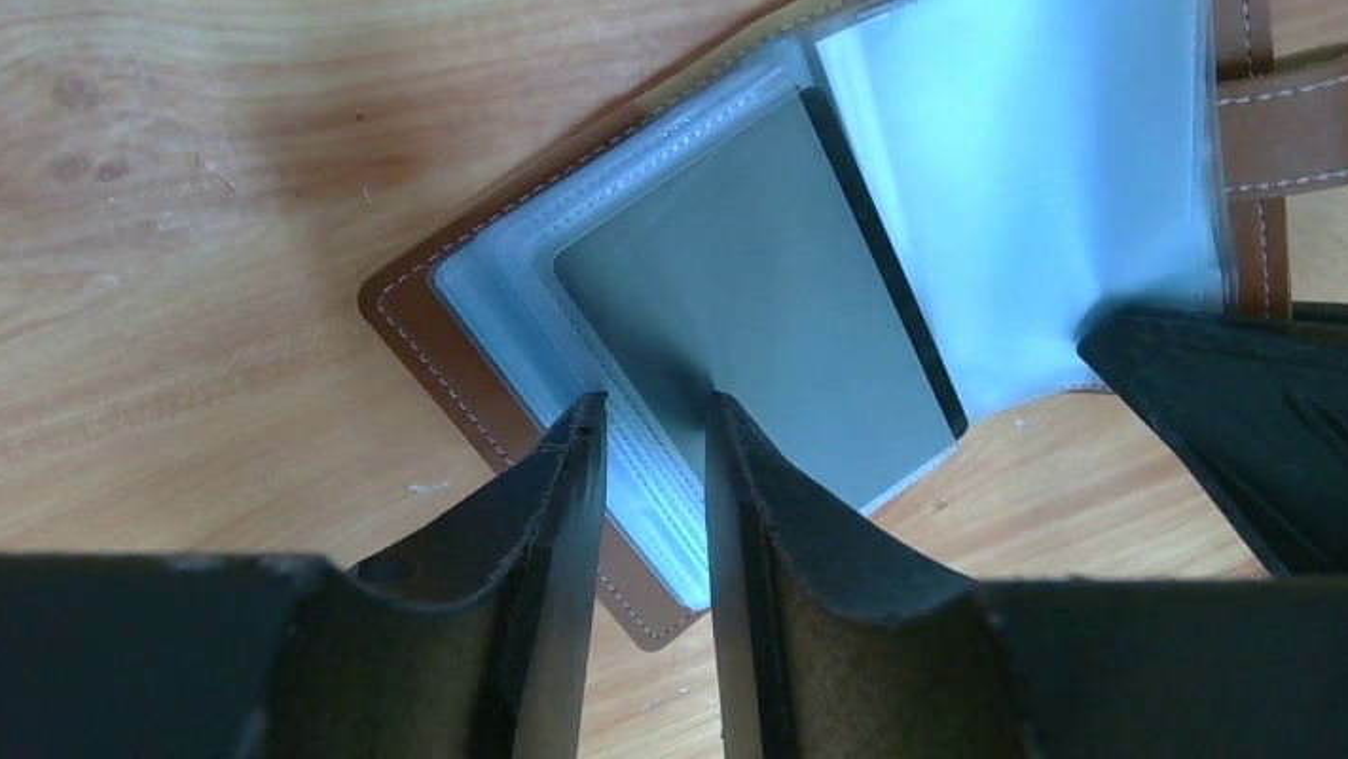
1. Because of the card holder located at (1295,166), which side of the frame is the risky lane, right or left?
right
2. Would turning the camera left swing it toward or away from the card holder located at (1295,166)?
away from
